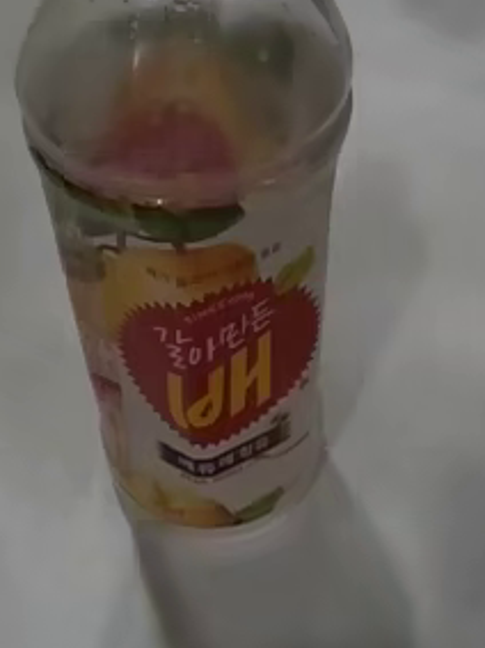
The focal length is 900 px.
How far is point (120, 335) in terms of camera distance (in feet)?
0.665

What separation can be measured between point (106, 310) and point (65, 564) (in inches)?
4.21

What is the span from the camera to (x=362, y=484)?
28.7cm

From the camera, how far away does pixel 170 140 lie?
0.158 m

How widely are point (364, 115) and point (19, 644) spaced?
261 mm

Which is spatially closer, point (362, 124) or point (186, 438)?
point (186, 438)

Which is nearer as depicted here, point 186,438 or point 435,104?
point 186,438

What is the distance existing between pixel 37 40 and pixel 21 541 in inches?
6.54

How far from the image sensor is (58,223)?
0.616ft

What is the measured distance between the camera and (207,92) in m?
0.155

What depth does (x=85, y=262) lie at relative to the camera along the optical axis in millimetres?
187

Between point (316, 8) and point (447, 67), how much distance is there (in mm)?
275

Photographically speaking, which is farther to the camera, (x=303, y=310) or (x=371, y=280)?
(x=371, y=280)

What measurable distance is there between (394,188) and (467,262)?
0.151 feet

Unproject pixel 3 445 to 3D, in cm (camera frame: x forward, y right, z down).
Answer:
(29.6, -8.0, 4.0)

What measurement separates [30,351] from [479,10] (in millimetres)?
282

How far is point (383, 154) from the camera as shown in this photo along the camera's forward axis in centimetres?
38.2

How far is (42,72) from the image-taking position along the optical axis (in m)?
0.161

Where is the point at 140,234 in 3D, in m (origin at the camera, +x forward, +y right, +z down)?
(0.172, -0.020, -0.017)

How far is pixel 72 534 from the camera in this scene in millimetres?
276

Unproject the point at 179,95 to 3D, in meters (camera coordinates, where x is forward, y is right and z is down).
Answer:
(0.155, -0.011, -0.040)

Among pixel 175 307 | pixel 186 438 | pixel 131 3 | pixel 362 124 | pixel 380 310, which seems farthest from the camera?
pixel 362 124

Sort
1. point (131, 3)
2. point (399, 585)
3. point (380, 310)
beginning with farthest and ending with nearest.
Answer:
point (380, 310) > point (399, 585) > point (131, 3)
